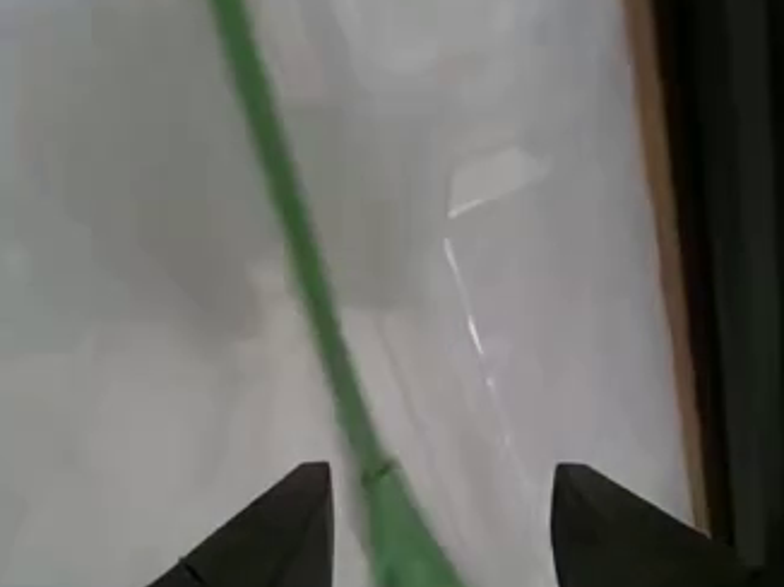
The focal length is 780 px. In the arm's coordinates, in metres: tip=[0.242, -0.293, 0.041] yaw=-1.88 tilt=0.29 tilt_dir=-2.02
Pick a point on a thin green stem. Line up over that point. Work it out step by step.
Thin green stem: at (323, 325)
Spot straight below the gripper: (370, 394)
Offset right in the picture ≈ -0.009 m
Offset up in the picture ≈ 0.014 m
Picture right, in the arm's axes = (cos(yaw), sin(yaw)) = (cos(-1.88), sin(-1.88)) = (-0.304, -0.953)
Picture up, in the arm's axes = (-sin(yaw), cos(yaw)) = (0.953, -0.304)
Move = offset right × picture right + offset up × picture up = -0.009 × (-0.304, -0.953) + 0.014 × (0.953, -0.304) = (0.016, 0.004) m
New position = tip + move = (0.242, -0.293) + (0.016, 0.004) = (0.258, -0.289) m
Distance to move = √(0.016² + 0.004²) = 0.016 m
Lined up before the move (within 0.02 m)? 0.016 < 0.02, so yes
